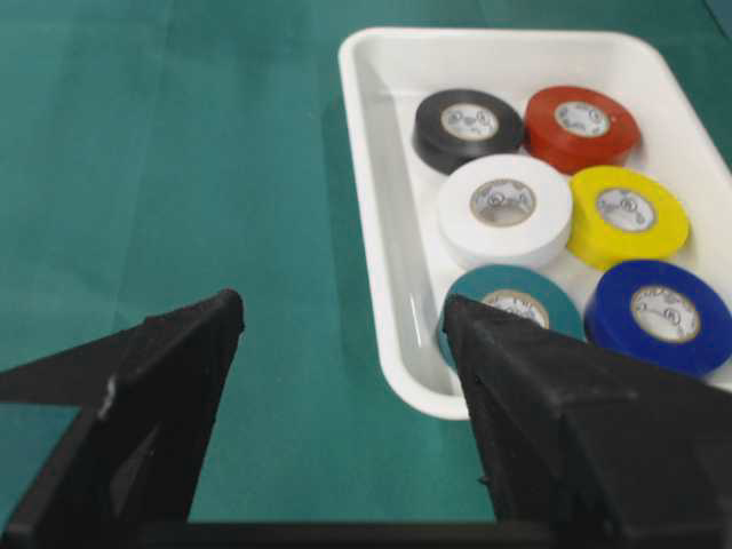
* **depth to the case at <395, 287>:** 38.1 cm
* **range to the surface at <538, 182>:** 42.3 cm
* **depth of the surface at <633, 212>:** 45.0 cm
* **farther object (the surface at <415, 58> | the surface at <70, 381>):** the surface at <415, 58>
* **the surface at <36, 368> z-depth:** 9.9 cm
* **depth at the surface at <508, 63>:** 51.9 cm
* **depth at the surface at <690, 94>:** 55.7 cm
